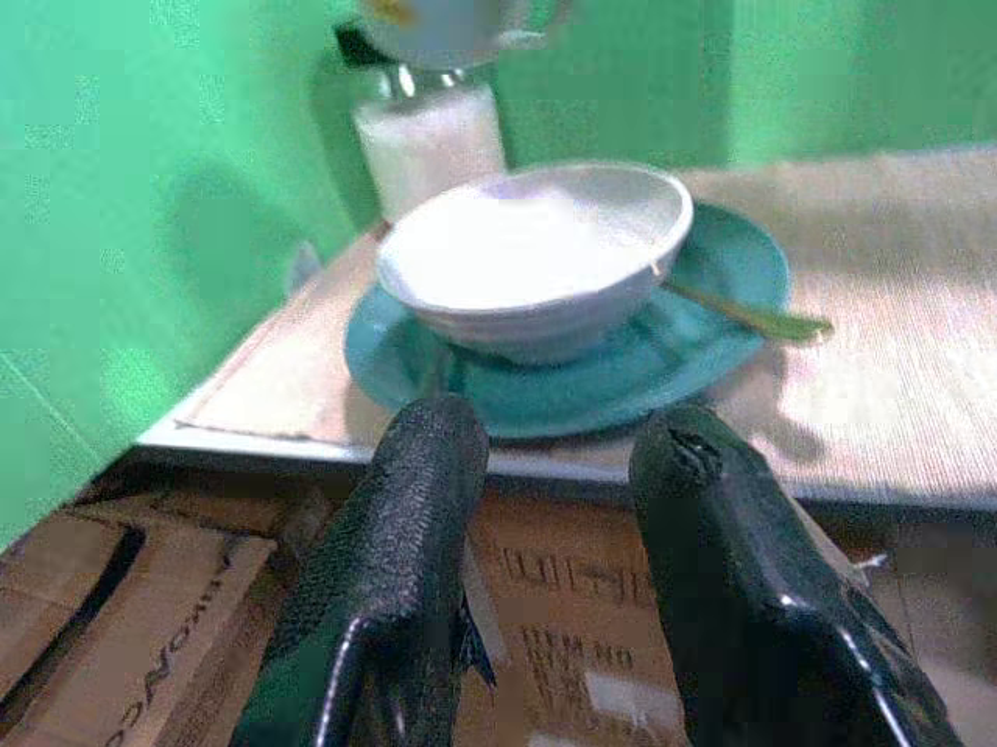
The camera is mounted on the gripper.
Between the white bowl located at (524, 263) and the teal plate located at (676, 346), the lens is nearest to the teal plate.
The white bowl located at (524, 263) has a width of 132 mm.
